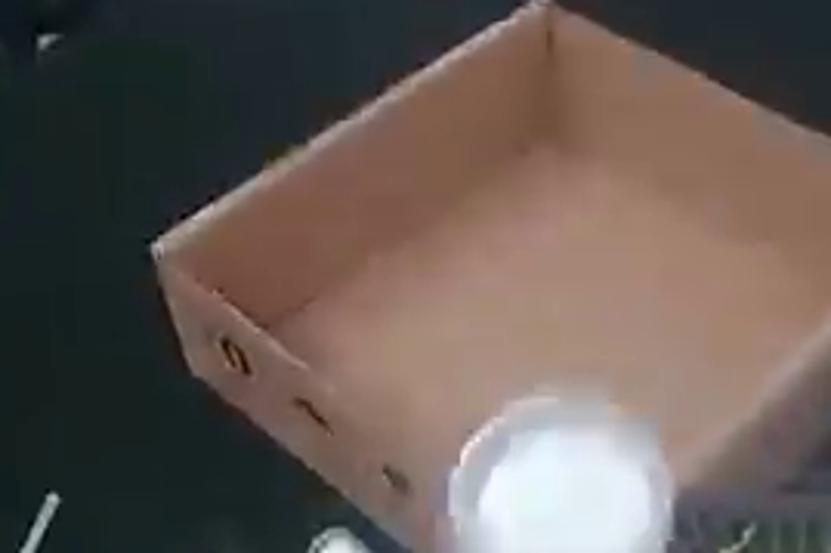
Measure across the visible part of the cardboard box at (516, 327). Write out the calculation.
True size ≈ 17.7 cm
Opposite edges: (306, 462), (816, 136)
Apparent size = sqrt((816 - 306)^2 + (462 - 136)^2) = 605 px
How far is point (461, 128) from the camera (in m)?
0.448
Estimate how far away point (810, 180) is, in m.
0.418
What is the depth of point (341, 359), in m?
0.427
